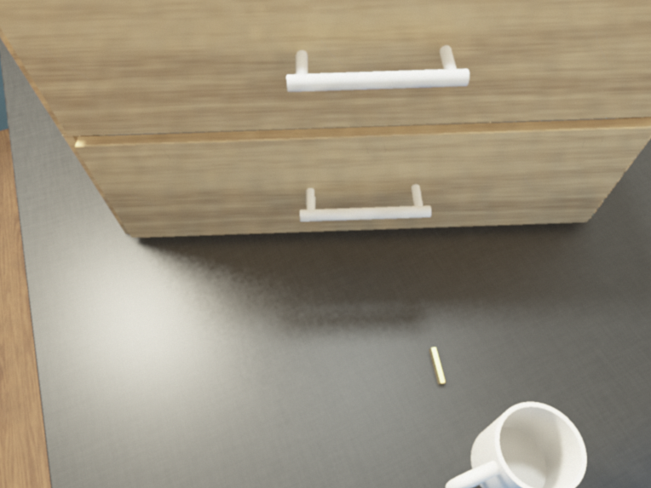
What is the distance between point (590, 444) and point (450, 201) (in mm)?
254

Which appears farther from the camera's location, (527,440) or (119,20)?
(527,440)

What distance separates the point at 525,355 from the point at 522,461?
0.322ft

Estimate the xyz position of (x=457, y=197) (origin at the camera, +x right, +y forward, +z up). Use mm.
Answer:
(134, 506, 48)

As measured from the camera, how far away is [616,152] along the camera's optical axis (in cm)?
45.7

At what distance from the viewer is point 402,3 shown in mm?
328

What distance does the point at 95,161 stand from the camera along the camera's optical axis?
0.445 m

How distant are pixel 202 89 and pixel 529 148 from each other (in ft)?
0.944

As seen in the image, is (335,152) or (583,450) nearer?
(583,450)

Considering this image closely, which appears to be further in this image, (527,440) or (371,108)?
(527,440)

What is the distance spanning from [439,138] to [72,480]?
433 millimetres

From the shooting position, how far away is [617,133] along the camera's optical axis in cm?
43.6

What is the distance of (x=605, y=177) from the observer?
487 mm

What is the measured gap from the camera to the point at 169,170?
45.8cm

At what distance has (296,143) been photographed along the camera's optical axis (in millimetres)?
434

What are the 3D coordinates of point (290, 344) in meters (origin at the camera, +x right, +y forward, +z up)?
(-0.035, 0.491, -0.099)

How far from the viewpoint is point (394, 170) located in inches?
18.44

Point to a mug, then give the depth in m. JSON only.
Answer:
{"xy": [527, 453], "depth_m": 0.430}
